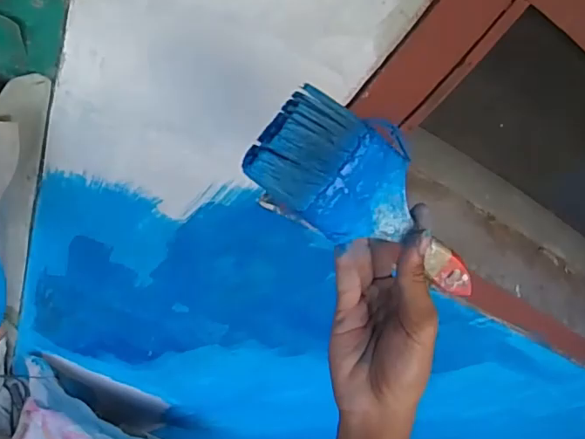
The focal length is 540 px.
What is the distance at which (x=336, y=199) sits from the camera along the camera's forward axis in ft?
1.004

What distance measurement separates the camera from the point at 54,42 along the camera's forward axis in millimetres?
417

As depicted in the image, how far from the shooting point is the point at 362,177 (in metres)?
0.306

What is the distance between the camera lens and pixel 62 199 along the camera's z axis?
638 mm

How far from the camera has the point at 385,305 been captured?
1.224ft

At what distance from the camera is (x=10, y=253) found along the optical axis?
85.3 cm

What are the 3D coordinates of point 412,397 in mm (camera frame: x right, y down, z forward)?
(89, 117, 347)

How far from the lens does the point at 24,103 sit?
0.491m

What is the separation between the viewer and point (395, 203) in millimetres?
324

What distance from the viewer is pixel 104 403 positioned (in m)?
1.817

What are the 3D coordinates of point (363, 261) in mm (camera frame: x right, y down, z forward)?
(48, 27, 353)
